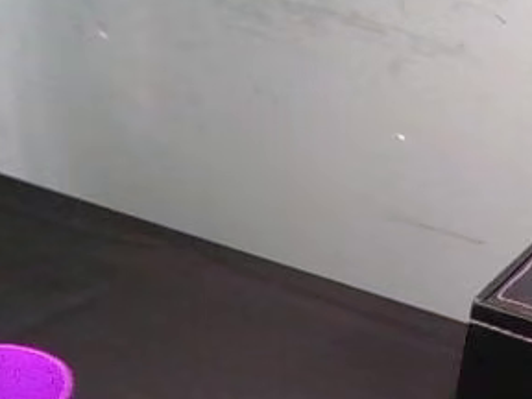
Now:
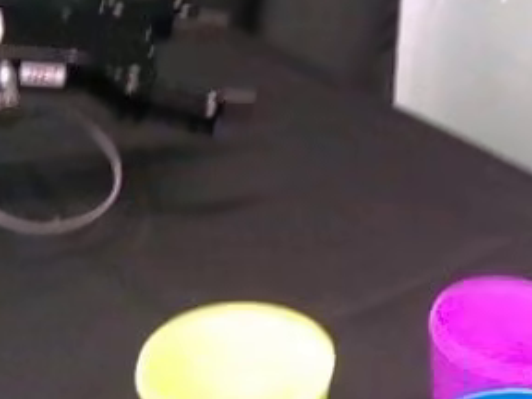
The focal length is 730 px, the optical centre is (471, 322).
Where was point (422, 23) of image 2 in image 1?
[17, 70]
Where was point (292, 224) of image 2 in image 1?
out of view
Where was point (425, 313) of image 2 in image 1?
out of view
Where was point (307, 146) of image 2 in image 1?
out of view
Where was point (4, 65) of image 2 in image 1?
out of view
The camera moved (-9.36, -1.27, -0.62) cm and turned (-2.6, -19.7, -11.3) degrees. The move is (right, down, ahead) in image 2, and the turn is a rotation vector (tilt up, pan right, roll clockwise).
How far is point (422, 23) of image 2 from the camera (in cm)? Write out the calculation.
In image 1: (17, 70)
Lens distortion: too large to triangulate
Depth by eye ≈ 103.7 cm
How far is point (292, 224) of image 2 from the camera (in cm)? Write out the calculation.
In image 1: out of view, so can't triangulate
Depth by eye ≈ 49.5 cm
